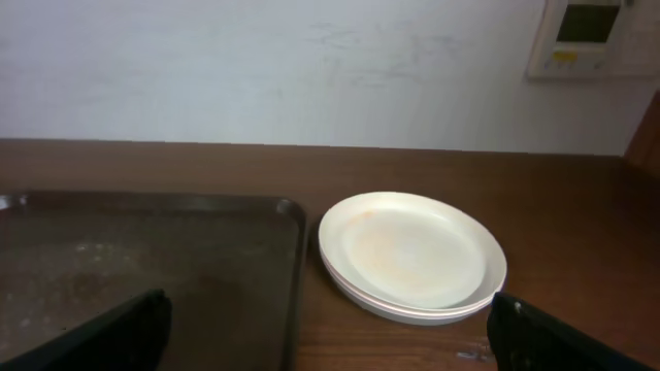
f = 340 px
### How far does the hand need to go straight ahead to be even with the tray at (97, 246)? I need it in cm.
Approximately 22.7 cm.

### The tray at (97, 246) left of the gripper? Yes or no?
Yes.

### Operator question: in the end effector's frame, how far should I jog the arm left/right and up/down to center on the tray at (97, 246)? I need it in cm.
25.2 cm to the left, 14.1 cm down.

